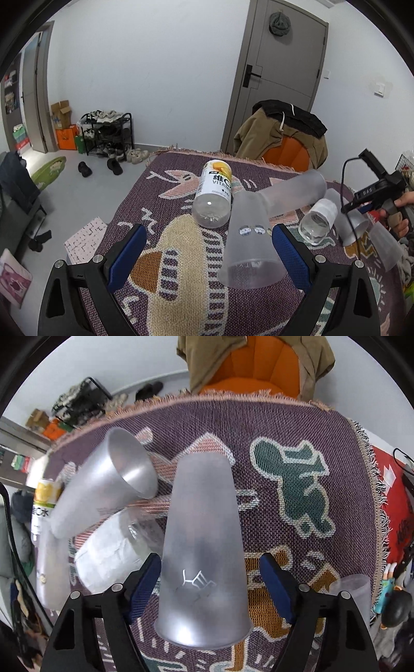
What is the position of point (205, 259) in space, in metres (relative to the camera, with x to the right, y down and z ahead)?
(-0.004, 0.119, 0.216)

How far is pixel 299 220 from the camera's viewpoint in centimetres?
30.2

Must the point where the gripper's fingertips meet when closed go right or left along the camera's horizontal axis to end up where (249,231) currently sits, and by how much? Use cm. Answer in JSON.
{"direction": "right", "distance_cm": 5.1}

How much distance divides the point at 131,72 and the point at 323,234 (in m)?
1.846

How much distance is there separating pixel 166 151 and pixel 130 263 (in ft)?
1.311

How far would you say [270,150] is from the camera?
0.966 metres

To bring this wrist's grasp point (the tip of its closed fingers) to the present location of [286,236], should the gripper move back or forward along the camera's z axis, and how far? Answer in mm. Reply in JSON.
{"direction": "back", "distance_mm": 40}

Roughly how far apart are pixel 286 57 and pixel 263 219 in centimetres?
164.2

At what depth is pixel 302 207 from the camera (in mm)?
338

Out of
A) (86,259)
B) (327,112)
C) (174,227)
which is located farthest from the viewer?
(327,112)

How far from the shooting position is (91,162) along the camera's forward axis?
4.870ft

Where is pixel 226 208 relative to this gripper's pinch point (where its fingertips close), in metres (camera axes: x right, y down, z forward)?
(0.028, 0.010, 0.115)

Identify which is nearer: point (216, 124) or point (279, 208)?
point (279, 208)

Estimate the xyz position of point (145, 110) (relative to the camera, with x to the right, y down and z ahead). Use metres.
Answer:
(-0.664, -0.738, 1.484)

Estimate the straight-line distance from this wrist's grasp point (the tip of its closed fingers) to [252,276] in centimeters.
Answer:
10.7

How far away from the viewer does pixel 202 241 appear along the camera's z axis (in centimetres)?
24.0

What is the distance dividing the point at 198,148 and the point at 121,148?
87.8cm

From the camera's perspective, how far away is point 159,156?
1.387 ft

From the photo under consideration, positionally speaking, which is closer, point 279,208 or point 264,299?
point 264,299

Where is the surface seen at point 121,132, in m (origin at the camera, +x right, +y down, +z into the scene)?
(-0.902, -0.498, 1.431)

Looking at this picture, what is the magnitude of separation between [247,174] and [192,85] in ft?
4.286

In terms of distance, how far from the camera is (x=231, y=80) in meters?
1.288

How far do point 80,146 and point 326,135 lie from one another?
2.746 m

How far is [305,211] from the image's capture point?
0.328 metres

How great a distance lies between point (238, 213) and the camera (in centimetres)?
23.1

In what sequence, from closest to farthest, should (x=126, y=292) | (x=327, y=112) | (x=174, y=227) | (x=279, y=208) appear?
(x=126, y=292) < (x=174, y=227) < (x=279, y=208) < (x=327, y=112)
